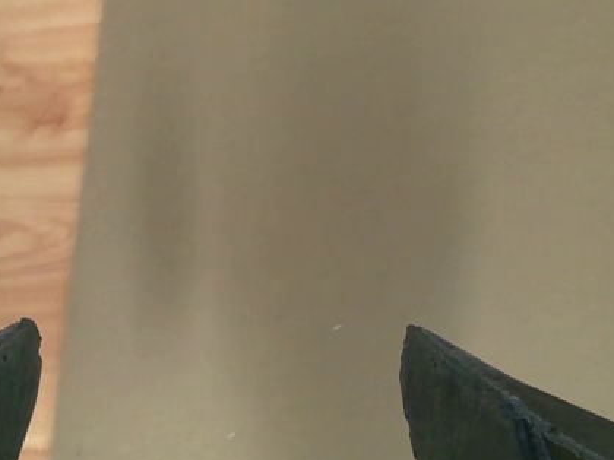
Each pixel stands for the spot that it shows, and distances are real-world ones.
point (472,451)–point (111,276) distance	22 centimetres.
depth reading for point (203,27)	30 centimetres.
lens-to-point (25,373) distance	13 centimetres.
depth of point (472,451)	11 centimetres.
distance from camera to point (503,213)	31 centimetres.
